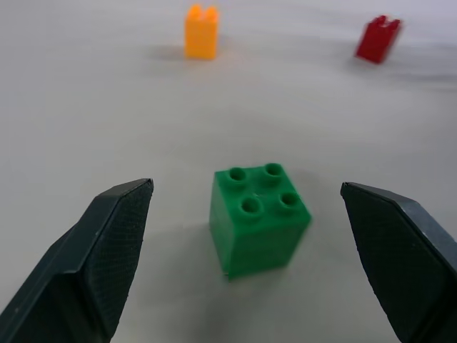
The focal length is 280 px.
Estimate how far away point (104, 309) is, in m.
0.063
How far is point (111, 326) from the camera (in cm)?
6.6
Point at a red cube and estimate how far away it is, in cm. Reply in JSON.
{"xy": [381, 31], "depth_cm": 29.5}
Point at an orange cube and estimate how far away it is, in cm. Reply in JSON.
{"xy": [202, 23], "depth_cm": 26.0}
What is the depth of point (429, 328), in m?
0.061
